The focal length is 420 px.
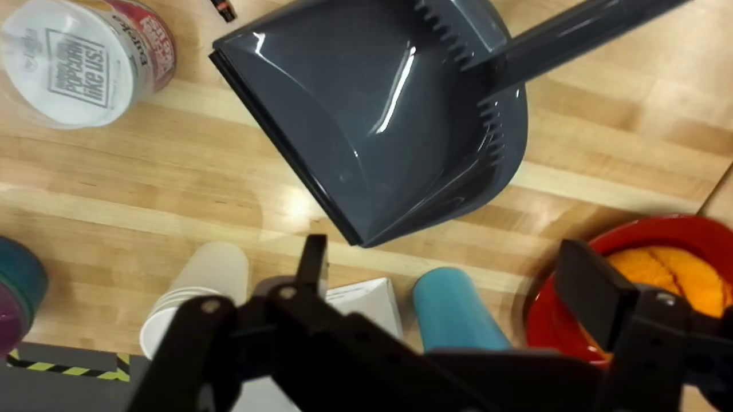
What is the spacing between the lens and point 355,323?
0.308 feet

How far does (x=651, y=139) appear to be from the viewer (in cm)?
42.3

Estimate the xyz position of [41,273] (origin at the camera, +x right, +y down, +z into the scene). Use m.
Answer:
(-0.321, 0.066, 0.414)

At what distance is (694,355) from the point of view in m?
0.111

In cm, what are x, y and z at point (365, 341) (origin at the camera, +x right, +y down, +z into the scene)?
(0.0, 2.8, 8.8)

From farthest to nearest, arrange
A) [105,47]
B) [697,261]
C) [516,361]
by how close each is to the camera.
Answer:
1. [697,261]
2. [105,47]
3. [516,361]

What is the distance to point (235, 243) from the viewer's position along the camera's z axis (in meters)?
0.433

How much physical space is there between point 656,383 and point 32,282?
0.484 metres

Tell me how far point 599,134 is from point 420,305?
247 mm

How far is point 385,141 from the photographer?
38.5 cm

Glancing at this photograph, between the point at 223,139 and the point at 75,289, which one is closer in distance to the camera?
the point at 223,139

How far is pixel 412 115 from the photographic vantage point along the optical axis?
0.377 metres

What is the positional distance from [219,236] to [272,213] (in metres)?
0.061

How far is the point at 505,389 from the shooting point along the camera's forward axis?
0.084m

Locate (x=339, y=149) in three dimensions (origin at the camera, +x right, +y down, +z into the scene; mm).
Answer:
(-25, -52, 383)

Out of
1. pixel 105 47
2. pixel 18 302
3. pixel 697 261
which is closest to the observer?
pixel 105 47

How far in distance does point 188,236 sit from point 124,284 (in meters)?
0.095

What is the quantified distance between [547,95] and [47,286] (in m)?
0.521

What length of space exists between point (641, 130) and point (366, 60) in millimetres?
284

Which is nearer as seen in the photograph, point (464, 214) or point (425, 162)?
point (425, 162)

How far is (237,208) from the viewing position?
0.414 meters

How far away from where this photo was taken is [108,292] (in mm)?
448

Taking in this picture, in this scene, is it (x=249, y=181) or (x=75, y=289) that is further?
(x=75, y=289)
